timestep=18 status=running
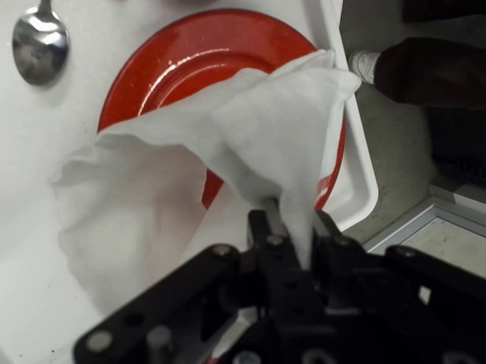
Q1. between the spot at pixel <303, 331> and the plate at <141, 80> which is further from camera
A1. the plate at <141, 80>

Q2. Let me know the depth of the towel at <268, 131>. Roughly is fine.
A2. 17 cm

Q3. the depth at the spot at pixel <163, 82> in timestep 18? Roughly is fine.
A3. 33 cm

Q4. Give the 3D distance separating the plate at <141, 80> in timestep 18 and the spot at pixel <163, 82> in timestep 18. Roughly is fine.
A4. 2 cm

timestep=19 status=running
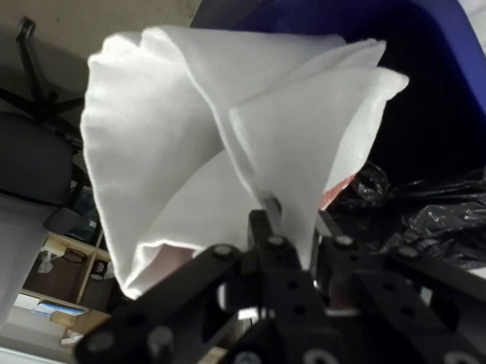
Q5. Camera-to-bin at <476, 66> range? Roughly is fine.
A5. 23 cm

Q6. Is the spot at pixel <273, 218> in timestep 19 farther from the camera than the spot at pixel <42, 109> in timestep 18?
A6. nope

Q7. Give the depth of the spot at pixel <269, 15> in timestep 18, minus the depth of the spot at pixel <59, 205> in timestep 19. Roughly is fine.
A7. -130 cm

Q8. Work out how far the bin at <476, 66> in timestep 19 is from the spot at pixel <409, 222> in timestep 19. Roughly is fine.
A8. 13 cm

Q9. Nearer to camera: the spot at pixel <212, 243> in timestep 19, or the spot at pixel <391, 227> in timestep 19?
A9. the spot at pixel <212, 243> in timestep 19

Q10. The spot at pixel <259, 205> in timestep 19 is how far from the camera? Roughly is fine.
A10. 17 cm

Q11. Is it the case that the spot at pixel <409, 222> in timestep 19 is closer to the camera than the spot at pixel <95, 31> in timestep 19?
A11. yep

